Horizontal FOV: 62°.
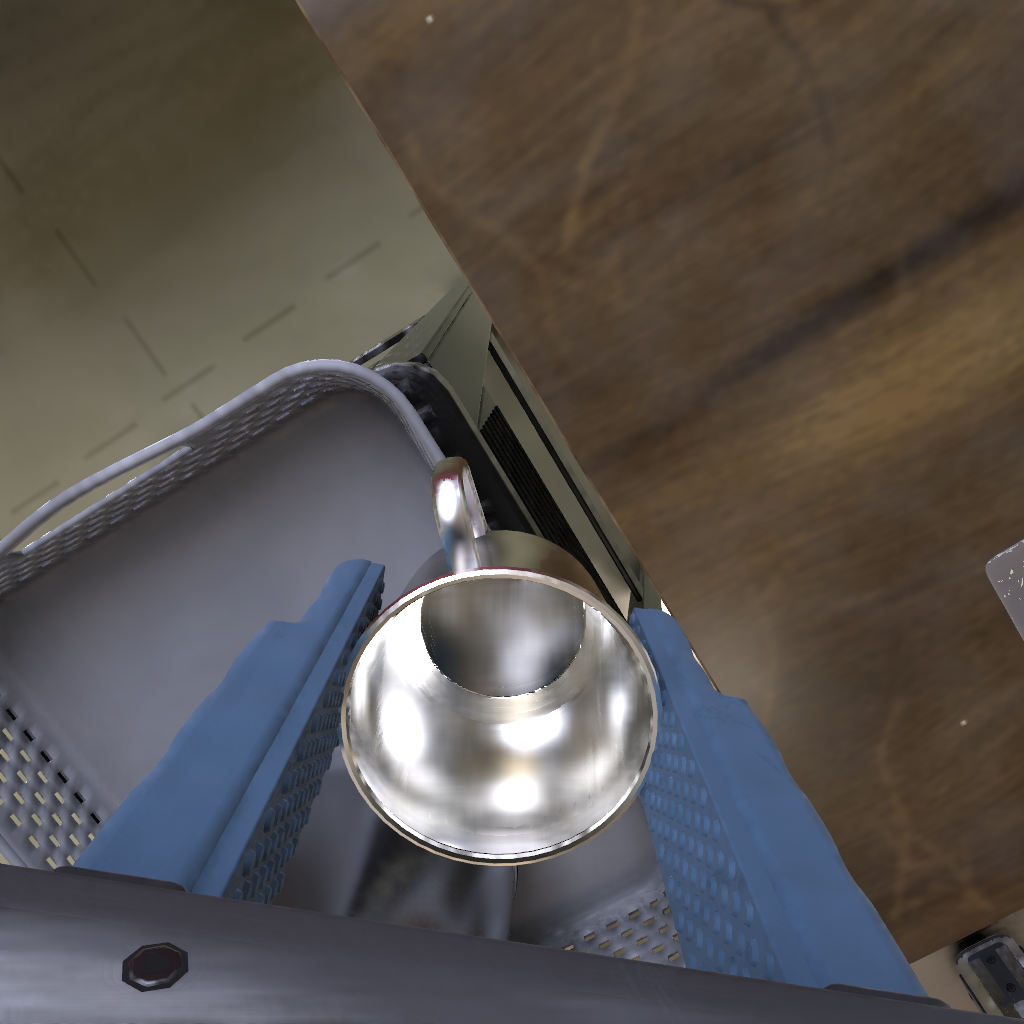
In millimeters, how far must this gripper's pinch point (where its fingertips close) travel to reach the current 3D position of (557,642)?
16

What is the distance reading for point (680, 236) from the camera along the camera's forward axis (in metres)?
0.34

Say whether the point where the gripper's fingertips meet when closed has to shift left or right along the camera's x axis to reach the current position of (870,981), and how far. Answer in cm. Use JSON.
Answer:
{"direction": "right", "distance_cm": 4.1}

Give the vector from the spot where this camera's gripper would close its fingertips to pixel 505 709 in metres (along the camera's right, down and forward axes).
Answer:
(0.001, 0.021, 0.008)

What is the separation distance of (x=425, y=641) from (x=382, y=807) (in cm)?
5.6

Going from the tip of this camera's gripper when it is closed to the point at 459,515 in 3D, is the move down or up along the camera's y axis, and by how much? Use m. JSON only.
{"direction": "up", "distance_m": 0.028}

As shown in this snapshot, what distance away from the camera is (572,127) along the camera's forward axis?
0.33 m

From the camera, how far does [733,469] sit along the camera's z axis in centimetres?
36.6

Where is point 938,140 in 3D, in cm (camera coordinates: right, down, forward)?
(16.9, -14.8, 33.5)

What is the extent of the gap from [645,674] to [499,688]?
0.07 meters

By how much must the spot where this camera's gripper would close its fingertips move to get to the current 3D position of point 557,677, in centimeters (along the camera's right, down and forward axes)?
(1.4, 1.3, 0.9)

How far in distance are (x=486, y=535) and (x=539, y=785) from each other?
56mm

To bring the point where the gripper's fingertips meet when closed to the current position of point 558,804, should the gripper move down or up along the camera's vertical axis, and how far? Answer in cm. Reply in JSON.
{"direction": "down", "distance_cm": 3.2}

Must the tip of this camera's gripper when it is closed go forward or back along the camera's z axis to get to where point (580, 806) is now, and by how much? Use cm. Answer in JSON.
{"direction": "back", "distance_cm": 3.5}

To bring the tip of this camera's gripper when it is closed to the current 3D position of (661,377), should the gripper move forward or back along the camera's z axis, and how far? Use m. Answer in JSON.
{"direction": "forward", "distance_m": 0.150}

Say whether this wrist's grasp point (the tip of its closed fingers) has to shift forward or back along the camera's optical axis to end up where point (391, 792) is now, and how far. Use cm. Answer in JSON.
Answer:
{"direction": "back", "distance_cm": 3.8}

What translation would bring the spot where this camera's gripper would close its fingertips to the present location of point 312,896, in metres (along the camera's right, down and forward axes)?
(-0.068, 0.107, 0.093)

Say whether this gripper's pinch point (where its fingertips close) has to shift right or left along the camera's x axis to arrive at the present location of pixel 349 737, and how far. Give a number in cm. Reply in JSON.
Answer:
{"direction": "left", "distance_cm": 2.8}

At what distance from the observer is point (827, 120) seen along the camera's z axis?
0.33 meters

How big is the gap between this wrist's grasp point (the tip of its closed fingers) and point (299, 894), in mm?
160
